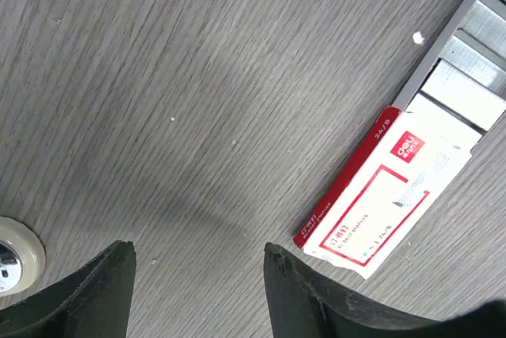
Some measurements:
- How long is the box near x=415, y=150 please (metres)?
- About 0.075 m.
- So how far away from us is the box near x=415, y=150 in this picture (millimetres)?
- About 142 mm.
